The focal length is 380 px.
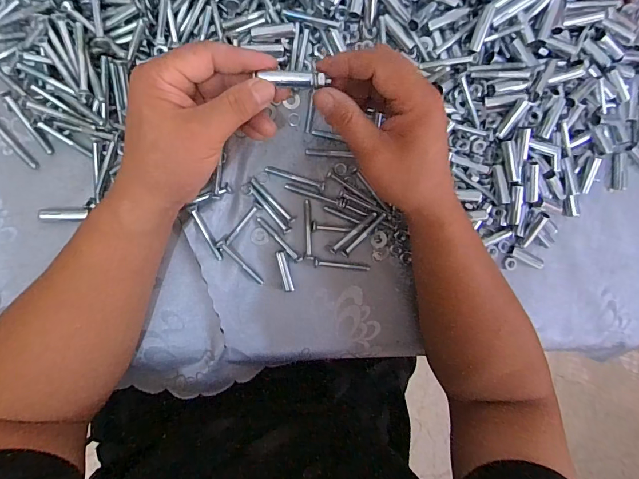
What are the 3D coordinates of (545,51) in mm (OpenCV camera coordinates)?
(215, -180, 366)

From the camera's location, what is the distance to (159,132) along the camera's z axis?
0.794 ft

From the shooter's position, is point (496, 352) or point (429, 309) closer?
point (496, 352)

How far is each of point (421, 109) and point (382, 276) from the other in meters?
0.177

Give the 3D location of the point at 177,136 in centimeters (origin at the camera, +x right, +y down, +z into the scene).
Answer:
(-9.0, -6.5, 24.3)

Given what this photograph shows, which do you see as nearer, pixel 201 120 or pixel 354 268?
pixel 201 120

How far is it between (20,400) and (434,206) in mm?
328

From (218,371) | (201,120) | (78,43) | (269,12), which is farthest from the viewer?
(218,371)

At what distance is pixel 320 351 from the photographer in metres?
0.384

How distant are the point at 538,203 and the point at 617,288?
0.499 feet

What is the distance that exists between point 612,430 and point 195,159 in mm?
1781

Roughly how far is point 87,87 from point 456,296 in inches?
13.70

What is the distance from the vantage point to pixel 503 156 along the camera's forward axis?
37.4cm

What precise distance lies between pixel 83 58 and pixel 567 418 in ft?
5.836

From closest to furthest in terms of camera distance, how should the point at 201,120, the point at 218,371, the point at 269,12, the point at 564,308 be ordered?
the point at 201,120, the point at 269,12, the point at 218,371, the point at 564,308

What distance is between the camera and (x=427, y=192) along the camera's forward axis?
0.285 m

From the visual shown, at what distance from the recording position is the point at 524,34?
35.4 cm

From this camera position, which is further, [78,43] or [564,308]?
[564,308]

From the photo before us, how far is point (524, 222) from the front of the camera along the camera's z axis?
392 millimetres

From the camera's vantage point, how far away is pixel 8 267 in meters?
0.329

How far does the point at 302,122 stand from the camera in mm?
362

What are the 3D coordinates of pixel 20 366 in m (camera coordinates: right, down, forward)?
(-0.208, 0.088, 0.268)

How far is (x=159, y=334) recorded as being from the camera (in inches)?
14.00
